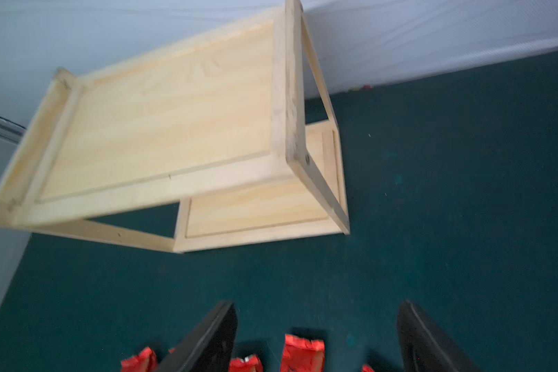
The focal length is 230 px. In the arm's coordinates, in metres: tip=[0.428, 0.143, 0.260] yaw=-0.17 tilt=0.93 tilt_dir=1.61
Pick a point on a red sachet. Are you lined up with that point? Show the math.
Red sachet: at (302, 360)
Spot straight below the gripper: (360, 307)
Gap right in the picture ≈ -0.075 m
Gap up in the picture ≈ -0.056 m
Picture right, in the arm's axes = (cos(yaw), sin(yaw)) = (cos(-0.17), sin(-0.17)) = (0.986, -0.169)
Picture up, in the arm's axes = (-sin(yaw), cos(yaw)) = (0.169, 0.986)
Move = gap right · picture right + gap up · picture up = -0.075 · (0.986, -0.169) + (-0.056) · (0.169, 0.986) = (-0.083, -0.043) m
Target = tip + move = (0.428, 0.143) + (-0.083, -0.043) = (0.345, 0.100) m
Length of the move = √((-0.083)² + (-0.043)²) = 0.093 m
Lined up (within 0.02 m)? 0.093 ≥ 0.02, so no
